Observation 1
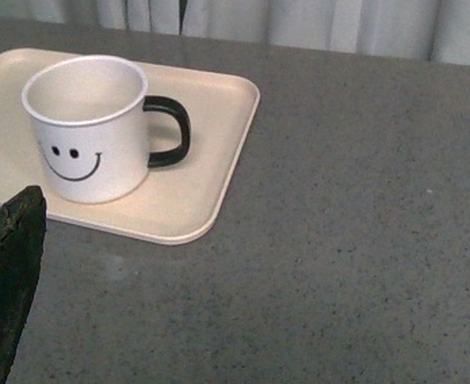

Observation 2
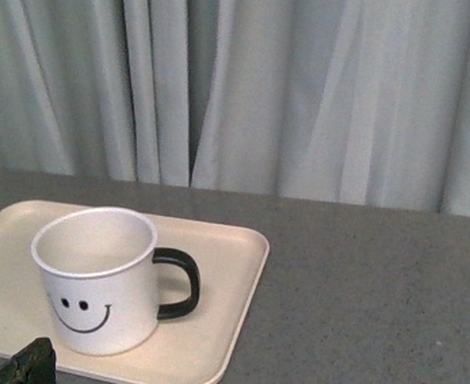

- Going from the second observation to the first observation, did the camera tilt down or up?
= down
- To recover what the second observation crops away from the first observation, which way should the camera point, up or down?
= down
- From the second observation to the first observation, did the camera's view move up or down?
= down
